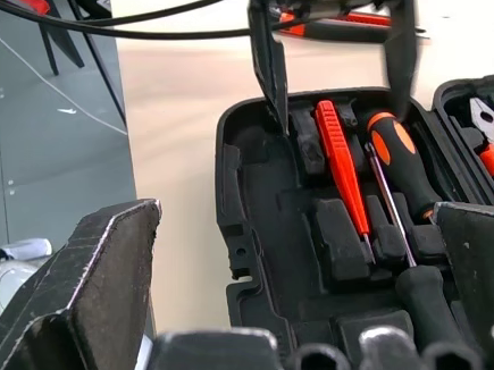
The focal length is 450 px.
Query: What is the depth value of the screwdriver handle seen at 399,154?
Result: 27.9 cm
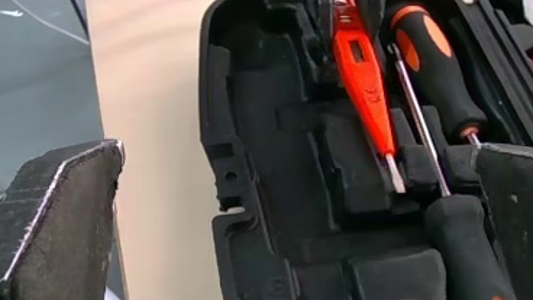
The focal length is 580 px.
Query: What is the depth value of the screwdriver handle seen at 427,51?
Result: 28.3 cm
